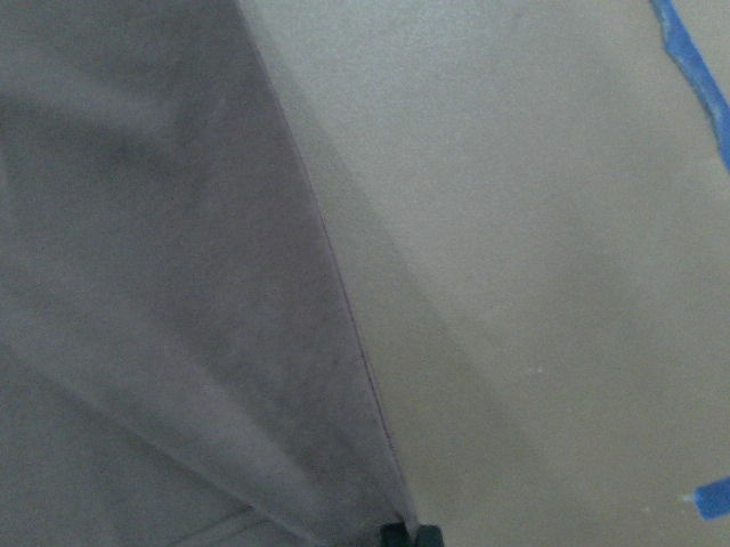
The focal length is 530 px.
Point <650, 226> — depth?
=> Approx. 178 millimetres
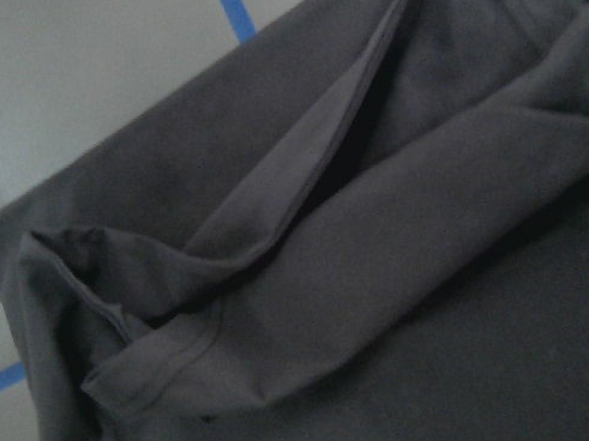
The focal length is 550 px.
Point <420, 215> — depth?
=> Approx. 218 millimetres
